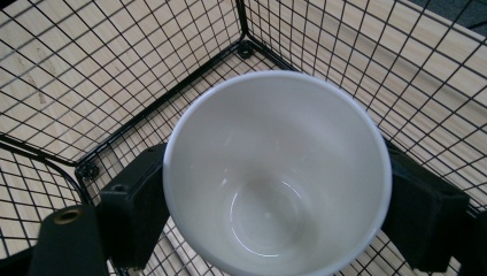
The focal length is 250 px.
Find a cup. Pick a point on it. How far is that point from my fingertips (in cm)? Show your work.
Where the fingertips would meet: at (262, 152), depth ≈ 11.2 cm
Cup: at (275, 173), depth ≈ 11.5 cm
Forward = object depth - fingertip depth = 11.5 - 11.2 = 0.3 cm
Right of the fingertips ≈ 0.6 cm
Down from the fingertips ≈ 1.0 cm
Total distance = sqrt(forward^2 + right^2 + down^2) = sqrt(0.3^2 + 0.6^2 + 1.0^2) = 1.2 cm
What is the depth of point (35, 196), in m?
0.215
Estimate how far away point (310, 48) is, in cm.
22.7
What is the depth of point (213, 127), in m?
0.086
